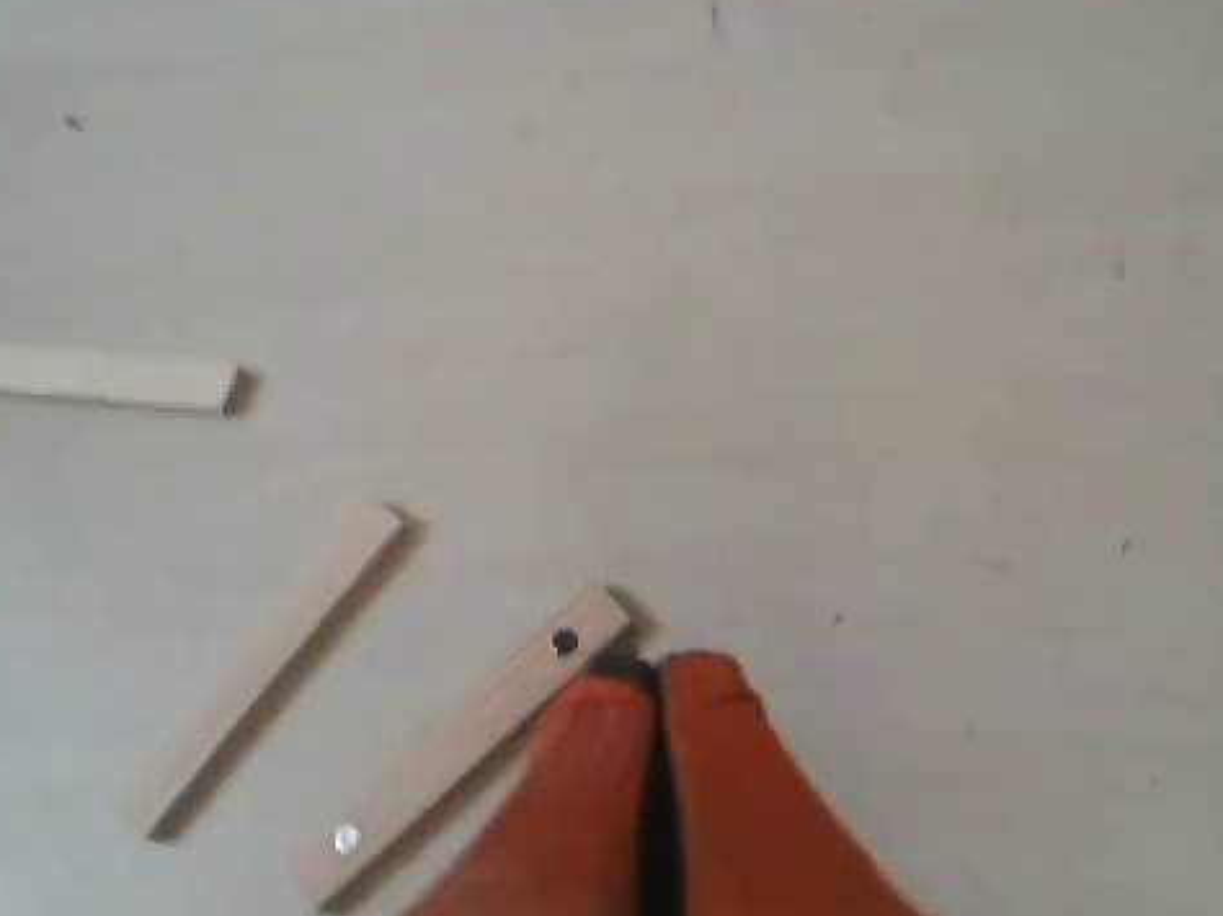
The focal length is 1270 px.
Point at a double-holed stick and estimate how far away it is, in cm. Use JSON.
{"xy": [465, 746], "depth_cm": 34.4}
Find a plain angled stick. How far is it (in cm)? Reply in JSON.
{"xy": [272, 672], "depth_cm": 36.9}
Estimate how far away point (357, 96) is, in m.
0.493
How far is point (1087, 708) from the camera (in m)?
0.316
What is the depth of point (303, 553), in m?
0.391
